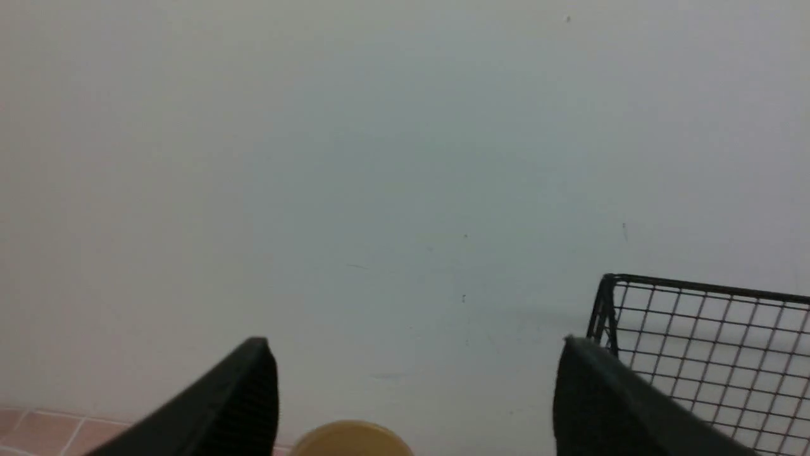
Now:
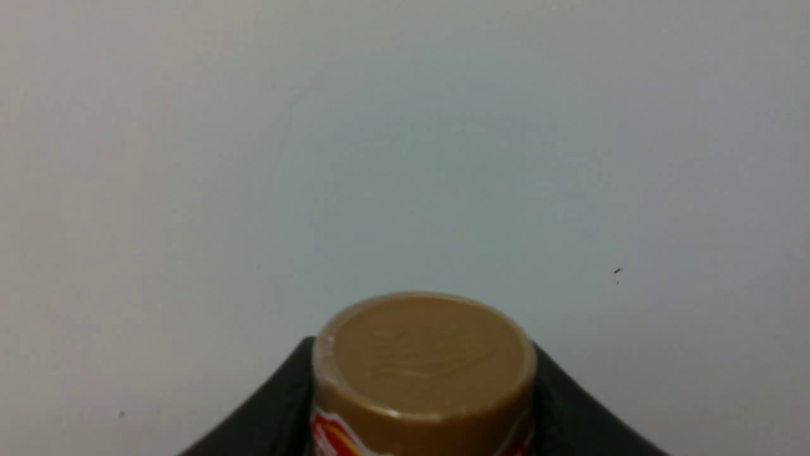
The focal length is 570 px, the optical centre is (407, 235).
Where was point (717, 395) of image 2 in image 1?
out of view
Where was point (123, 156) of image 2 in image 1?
out of view
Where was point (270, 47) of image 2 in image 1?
out of view
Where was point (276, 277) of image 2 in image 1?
out of view
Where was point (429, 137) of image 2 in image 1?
out of view
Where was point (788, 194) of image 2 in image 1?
out of view
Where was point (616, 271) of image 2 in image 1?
out of view
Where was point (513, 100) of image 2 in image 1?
out of view
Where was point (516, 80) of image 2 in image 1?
out of view
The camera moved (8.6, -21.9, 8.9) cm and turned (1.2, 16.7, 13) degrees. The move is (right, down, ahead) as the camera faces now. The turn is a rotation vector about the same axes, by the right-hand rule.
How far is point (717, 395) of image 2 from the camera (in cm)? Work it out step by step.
Match in image 1: out of view, so can't triangulate
Depth by eye ≈ 29.7 cm
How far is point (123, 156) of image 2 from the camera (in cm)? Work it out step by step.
Match in image 1: out of view, so can't triangulate
Depth by eye ≈ 22.1 cm
